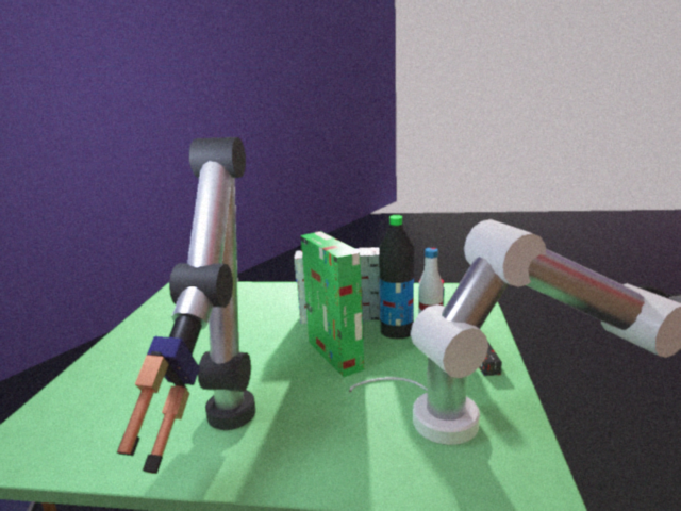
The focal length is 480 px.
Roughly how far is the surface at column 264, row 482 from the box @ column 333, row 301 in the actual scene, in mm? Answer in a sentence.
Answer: The distance from the surface at column 264, row 482 to the box @ column 333, row 301 is 384 mm.
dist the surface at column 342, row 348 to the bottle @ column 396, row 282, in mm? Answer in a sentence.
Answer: The segment joining the surface at column 342, row 348 and the bottle @ column 396, row 282 has a length of 228 mm.
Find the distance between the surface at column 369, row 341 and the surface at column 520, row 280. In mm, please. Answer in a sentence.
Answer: In the real scene, the surface at column 369, row 341 and the surface at column 520, row 280 are separated by 502 mm, point to point.
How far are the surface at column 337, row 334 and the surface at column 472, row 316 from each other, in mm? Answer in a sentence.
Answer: From the surface at column 337, row 334 to the surface at column 472, row 316 it is 338 mm.
